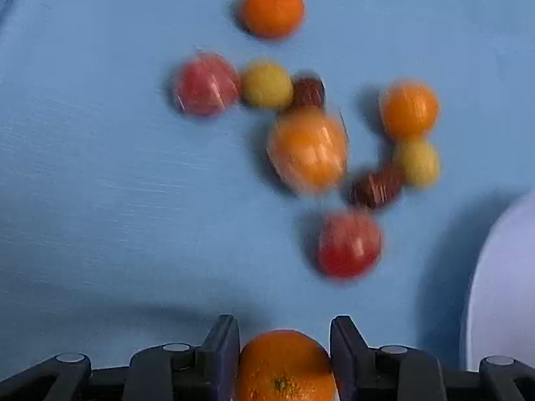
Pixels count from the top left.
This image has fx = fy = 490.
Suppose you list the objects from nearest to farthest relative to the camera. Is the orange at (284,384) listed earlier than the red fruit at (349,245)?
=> yes
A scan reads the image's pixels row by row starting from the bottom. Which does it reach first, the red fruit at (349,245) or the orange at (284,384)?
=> the orange
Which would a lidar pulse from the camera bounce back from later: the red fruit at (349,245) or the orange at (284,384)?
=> the red fruit
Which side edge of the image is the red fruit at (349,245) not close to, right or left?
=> left
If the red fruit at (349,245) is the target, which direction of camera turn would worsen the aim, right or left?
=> left
